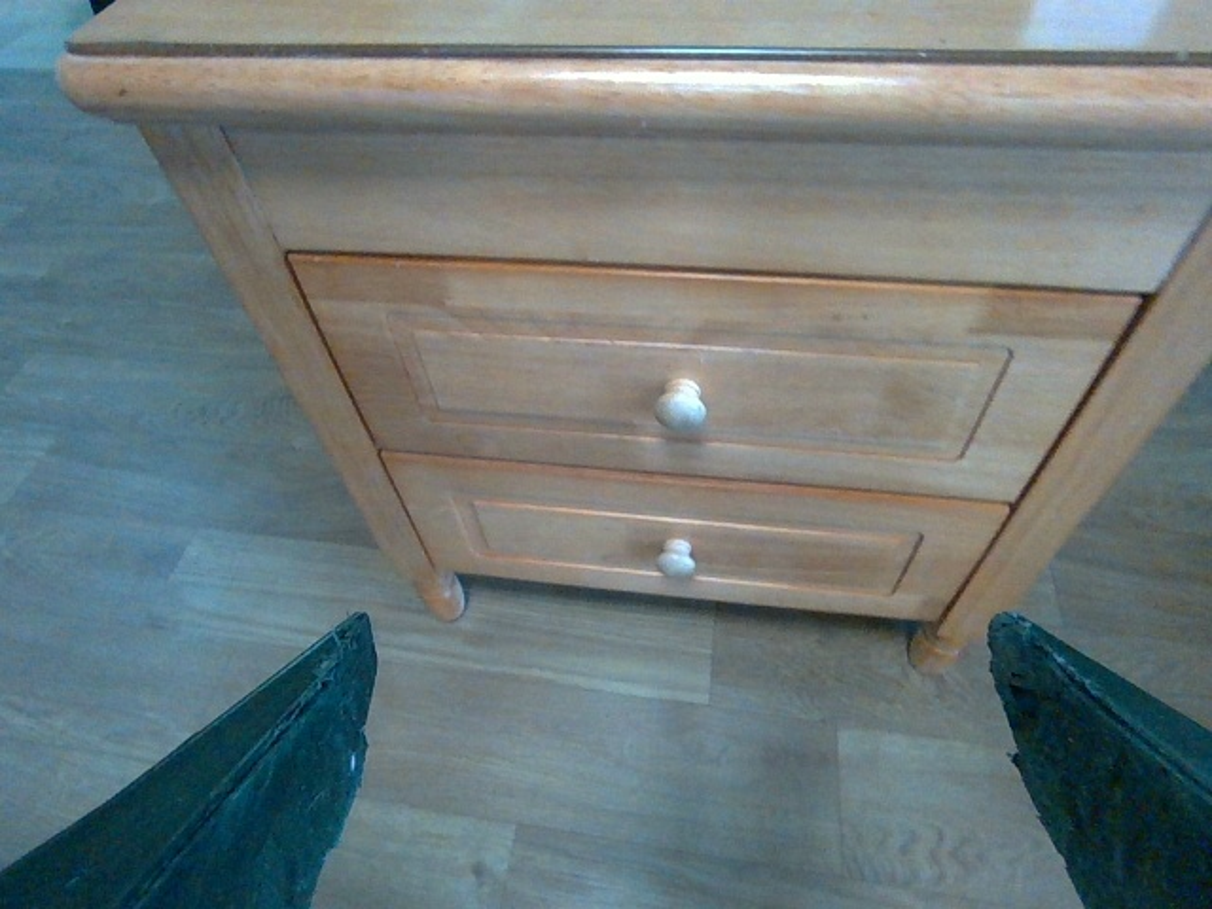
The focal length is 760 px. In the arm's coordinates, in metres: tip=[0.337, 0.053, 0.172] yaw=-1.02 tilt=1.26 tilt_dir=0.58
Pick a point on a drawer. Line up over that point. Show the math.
Drawer: pixel (864, 553)
Where the gripper would land: below the image
Offset right in the image ≈ 0.128 m
Offset up in the image ≈ 0.226 m
Image right, in the arm's axes = (cos(yaw), sin(yaw)) = (cos(-1.02), sin(-1.02)) = (0.523, -0.852)
Image up, in the arm's axes = (-sin(yaw), cos(yaw)) = (0.852, 0.523)
Move = offset right × image right + offset up × image up = 0.128 × (0.523, -0.852) + 0.226 × (0.852, 0.523) = (0.259, 0.009) m
Goal = tip + move = (0.337, 0.053) + (0.259, 0.009) = (0.596, 0.062) m
Distance to move = √(0.259² + 0.009²) = 0.259 m
Lined up before moving (within 0.02 m)? 0.259 ≥ 0.02, so no
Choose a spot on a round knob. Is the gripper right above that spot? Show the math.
Round knob: pixel (678, 408)
Where the gripper would land: below the image
Offset right in the image ≈ 0.012 m
Offset up in the image ≈ 0.211 m
Image right, in the arm's axes = (cos(yaw), sin(yaw)) = (cos(-1.02), sin(-1.02)) = (0.523, -0.852)
Image up, in the arm's axes = (-sin(yaw), cos(yaw)) = (0.852, 0.523)
Move = offset right × image right + offset up × image up = 0.012 × (0.523, -0.852) + 0.211 × (0.852, 0.523) = (0.186, 0.100) m
Goal = tip + move = (0.337, 0.053) + (0.186, 0.100) = (0.523, 0.153) m
Distance to move = √(0.186² + 0.100²) = 0.211 m
Lined up (within 0.02 m)? 0.211 ≥ 0.02, so no
